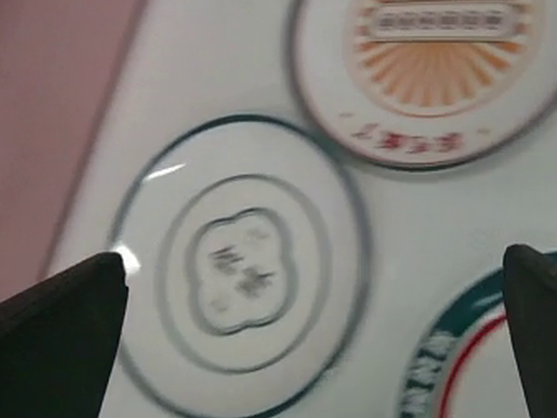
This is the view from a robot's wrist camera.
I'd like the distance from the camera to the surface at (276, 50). 41.7 centimeters.
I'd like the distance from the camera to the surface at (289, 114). 40.1 centimeters.
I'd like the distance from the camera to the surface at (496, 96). 33.5 centimeters.
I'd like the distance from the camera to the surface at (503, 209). 32.5 centimeters.
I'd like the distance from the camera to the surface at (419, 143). 34.8 centimeters.
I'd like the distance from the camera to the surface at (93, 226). 46.2 centimeters.
